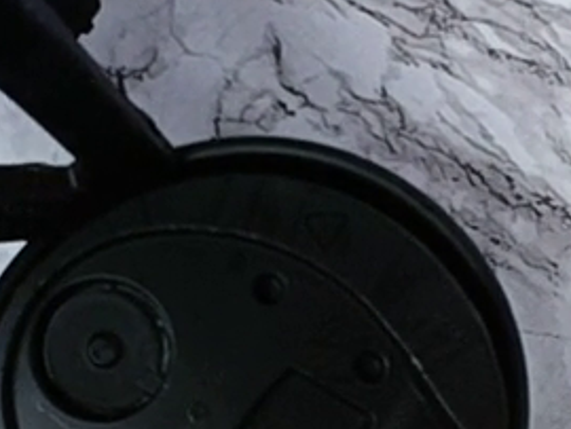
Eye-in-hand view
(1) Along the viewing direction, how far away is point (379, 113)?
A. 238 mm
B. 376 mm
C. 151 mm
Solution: A
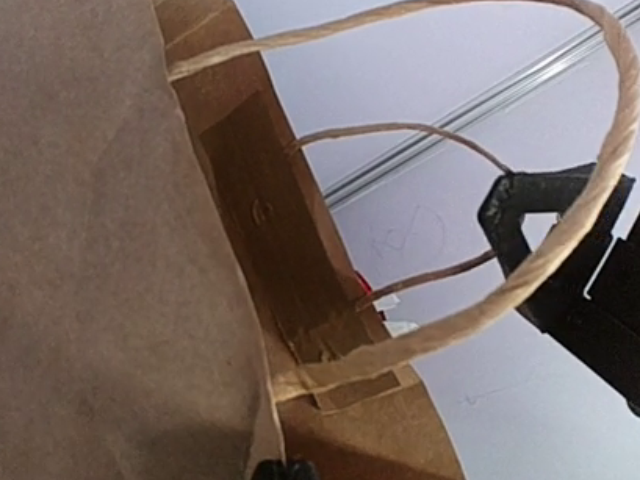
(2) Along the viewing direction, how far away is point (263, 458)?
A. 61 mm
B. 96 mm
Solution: B
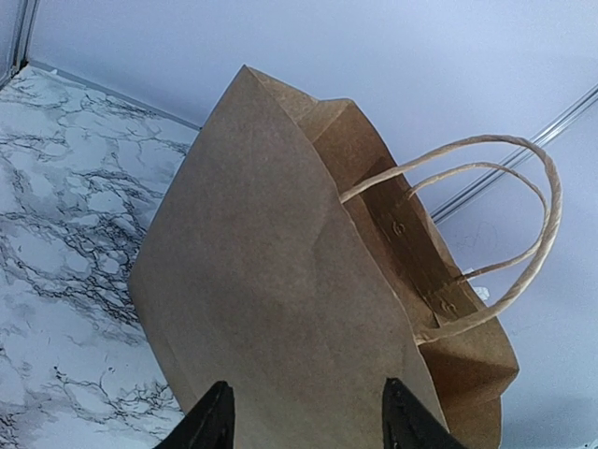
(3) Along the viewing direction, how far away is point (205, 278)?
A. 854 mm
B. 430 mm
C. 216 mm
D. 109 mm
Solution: C
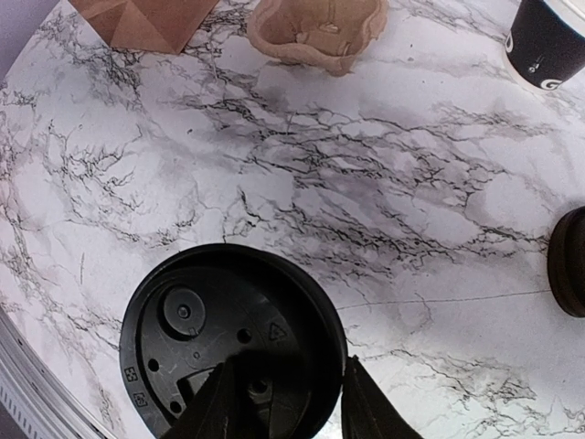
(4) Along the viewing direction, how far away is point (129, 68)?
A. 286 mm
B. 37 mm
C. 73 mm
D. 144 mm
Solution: A
